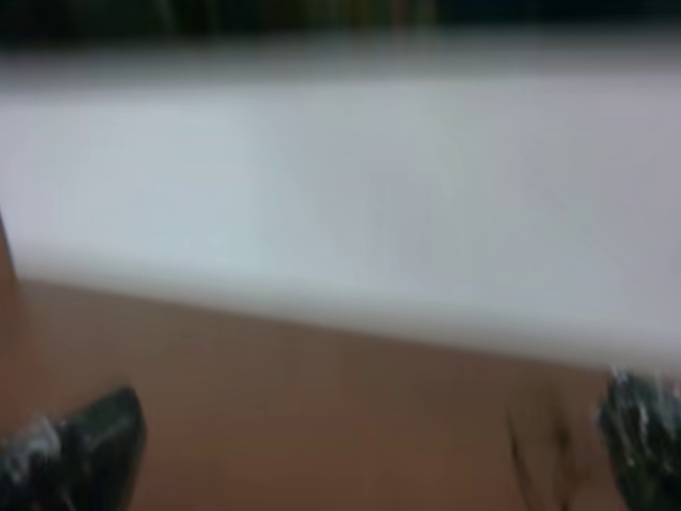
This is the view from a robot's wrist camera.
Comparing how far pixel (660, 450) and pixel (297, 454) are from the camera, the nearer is pixel (660, 450).
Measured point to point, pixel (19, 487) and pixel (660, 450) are 10 cm apart.
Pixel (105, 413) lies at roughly 8 cm from the camera.
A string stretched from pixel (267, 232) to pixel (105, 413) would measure 65 cm.
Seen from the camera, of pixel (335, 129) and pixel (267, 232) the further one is pixel (267, 232).
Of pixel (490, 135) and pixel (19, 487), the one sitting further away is pixel (490, 135).
